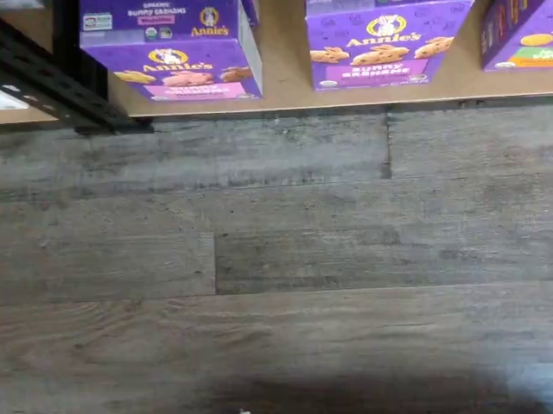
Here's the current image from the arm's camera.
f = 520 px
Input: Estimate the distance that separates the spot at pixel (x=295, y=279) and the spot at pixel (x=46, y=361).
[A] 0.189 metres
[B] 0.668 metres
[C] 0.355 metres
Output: C
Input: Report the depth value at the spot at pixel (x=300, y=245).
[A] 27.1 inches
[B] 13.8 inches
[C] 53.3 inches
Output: A
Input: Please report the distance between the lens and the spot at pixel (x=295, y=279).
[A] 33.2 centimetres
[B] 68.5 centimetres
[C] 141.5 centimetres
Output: B
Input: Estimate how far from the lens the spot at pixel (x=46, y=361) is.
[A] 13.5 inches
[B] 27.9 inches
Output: B
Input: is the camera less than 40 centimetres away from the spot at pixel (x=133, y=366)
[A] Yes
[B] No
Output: B
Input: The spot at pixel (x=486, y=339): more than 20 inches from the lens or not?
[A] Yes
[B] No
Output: A
